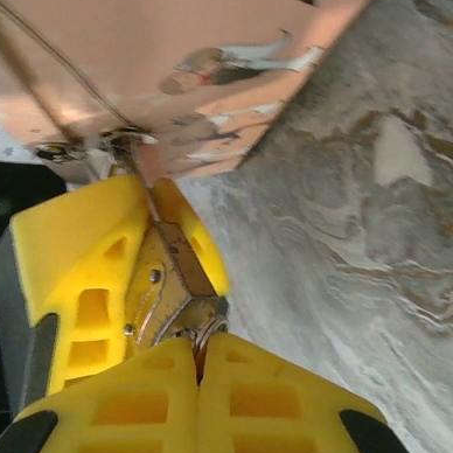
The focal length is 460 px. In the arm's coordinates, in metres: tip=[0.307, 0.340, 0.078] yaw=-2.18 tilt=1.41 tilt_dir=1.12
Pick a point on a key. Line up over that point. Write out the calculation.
Key: at (200, 347)
Going straight down, the gripper lands at: (452, 318)
Gap right in the picture ≈ 0.003 m
Gap up in the picture ≈ 0.009 m (measured parallel to the ground, though from here the point appears below the landing spot)
Picture right, in the arm's axes = (cos(yaw), sin(yaw)) = (cos(-2.18), sin(-2.18)) = (-0.572, -0.820)
Picture up, in the arm's axes = (-sin(yaw), cos(yaw)) = (0.820, -0.572)
Move = gap right * picture right + gap up * picture up = 0.003 * (-0.572, -0.820) + 0.009 * (0.820, -0.572) = (0.006, -0.008) m
Target = tip + move = (0.307, 0.340) + (0.006, -0.008) = (0.313, 0.332) m
Length of the move = sqrt(0.006^2 + (-0.008)^2) = 0.010 m
Lined up to begin with (within 0.02 m)? 0.010 < 0.02, so yes
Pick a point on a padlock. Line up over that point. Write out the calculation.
Padlock: at (166, 299)
Going straight down, the gripper lands at: (452, 318)
Gap right in the picture ≈ -0.013 m
Gap up in the picture ≈ 0.005 m
Picture right, in the arm's axes = (cos(yaw), sin(yaw)) = (cos(-2.18), sin(-2.18)) = (-0.572, -0.820)
Picture up, in the arm's axes = (-sin(yaw), cos(yaw)) = (0.820, -0.572)
Move = gap right * picture right + gap up * picture up = -0.013 * (-0.572, -0.820) + 0.005 * (0.820, -0.572) = (0.012, 0.008) m
Target = tip + move = (0.307, 0.340) + (0.012, 0.008) = (0.319, 0.348) m
Length of the move = sqrt(0.012^2 + 0.008^2) = 0.014 m
Lined up to begin with (within 0.02 m)? 0.014 < 0.02, so yes
